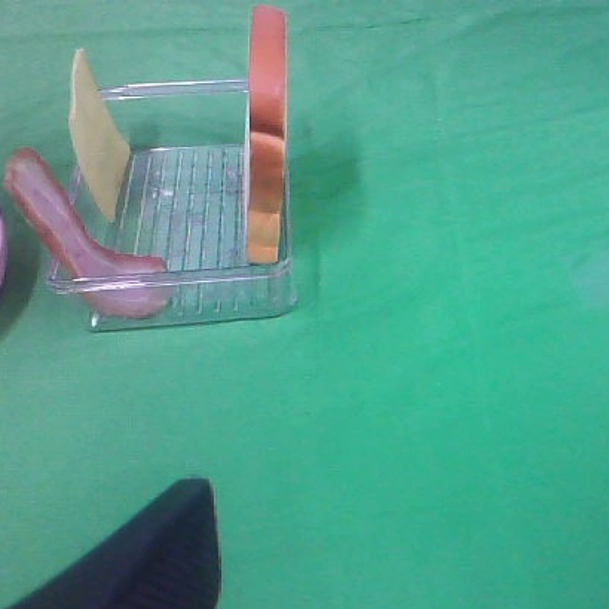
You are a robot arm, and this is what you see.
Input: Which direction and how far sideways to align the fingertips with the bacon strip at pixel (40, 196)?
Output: 19.4 cm to the left.
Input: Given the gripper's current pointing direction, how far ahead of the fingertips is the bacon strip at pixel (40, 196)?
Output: 30.7 cm.
